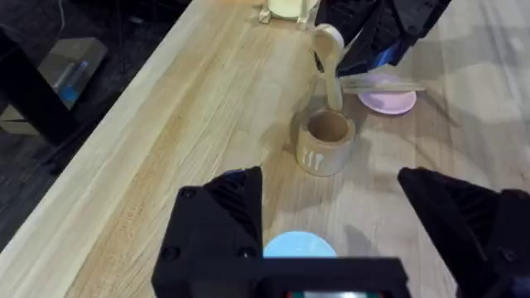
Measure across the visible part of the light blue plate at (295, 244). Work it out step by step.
Physical size ≈ 5.8 cm
Opposite edges: (268, 244), (328, 244)
Apparent size = 328 - 268 = 60 px
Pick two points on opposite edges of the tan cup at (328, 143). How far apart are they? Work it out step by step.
Physical size ≈ 5.5 cm
Opposite edges: (298, 136), (349, 149)
Apparent size = √((349 - 298)² + (149 - 136)²) = 53 px
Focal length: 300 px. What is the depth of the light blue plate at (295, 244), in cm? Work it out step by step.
Distance from the camera = focal length · physical size / apparent size = 300 · 5.8 / 60 = 29.0 cm
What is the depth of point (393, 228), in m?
0.32
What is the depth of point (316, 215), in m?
0.33
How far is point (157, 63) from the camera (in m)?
0.48
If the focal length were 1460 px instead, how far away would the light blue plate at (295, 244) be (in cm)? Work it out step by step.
Distance from the camera = focal length · physical size / apparent size = 1460 · 5.8 / 60 = 141.1 cm
